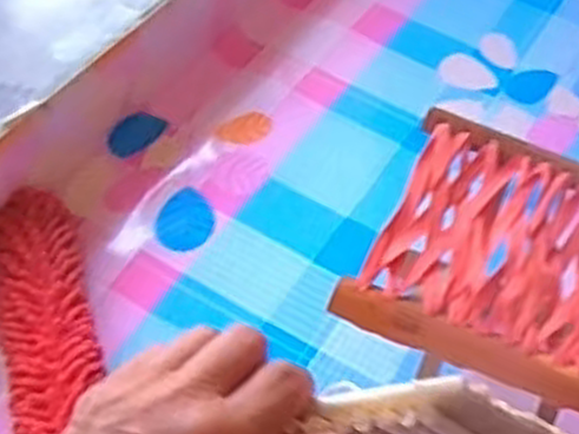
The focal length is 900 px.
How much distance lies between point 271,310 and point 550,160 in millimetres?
353

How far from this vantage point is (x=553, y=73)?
1197 millimetres

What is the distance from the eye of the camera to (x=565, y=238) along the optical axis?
2.493 feet

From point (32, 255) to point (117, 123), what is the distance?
0.216 metres

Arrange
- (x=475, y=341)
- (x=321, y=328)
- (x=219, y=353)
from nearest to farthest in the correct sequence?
(x=219, y=353)
(x=475, y=341)
(x=321, y=328)

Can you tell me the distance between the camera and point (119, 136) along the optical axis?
1110 mm

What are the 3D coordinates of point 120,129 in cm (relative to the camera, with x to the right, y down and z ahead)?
(-20.1, -10.8, 111.2)

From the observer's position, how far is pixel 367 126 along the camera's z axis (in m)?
1.149

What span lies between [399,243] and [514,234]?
0.330 feet

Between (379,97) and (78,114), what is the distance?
38.1cm

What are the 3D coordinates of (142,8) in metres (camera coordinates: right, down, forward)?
(-0.172, -0.246, 1.065)

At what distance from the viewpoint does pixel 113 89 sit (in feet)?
3.479

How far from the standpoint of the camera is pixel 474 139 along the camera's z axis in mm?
810

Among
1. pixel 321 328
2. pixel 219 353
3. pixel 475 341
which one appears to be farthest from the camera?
pixel 321 328

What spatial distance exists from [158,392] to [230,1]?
0.930 meters

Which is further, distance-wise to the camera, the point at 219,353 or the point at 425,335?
the point at 425,335

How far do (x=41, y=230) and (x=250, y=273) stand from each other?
0.220 meters

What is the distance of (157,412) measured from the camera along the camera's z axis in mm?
328

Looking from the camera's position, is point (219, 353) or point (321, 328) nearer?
point (219, 353)

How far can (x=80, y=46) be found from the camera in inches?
40.72

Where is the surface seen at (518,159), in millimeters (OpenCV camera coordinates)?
(208, -52, 797)

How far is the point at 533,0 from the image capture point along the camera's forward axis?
126.9 cm
